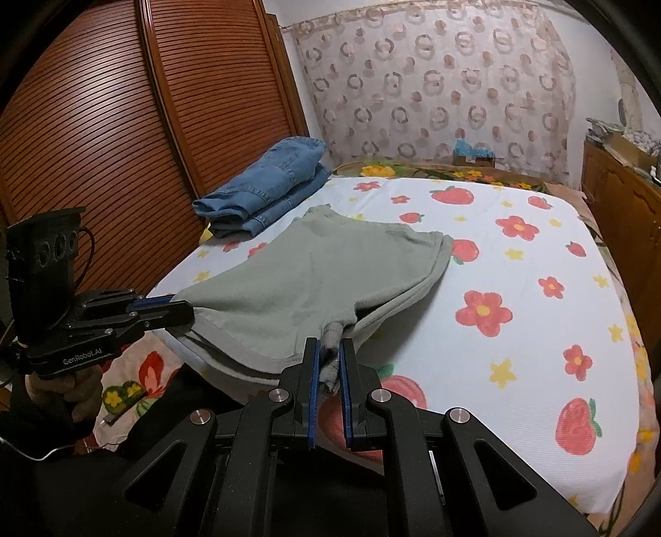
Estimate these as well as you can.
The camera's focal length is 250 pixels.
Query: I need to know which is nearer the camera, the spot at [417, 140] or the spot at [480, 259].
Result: spot at [480, 259]
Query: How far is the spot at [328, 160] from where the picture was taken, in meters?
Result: 2.27
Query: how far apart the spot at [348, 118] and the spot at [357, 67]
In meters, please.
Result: 0.48
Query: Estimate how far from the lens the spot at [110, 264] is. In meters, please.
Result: 0.59
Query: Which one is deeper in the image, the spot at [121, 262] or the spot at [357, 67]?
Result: spot at [357, 67]
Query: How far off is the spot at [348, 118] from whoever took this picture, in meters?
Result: 1.90
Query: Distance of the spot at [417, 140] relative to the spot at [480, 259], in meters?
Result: 1.97
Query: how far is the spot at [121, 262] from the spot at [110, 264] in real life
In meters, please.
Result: 0.04
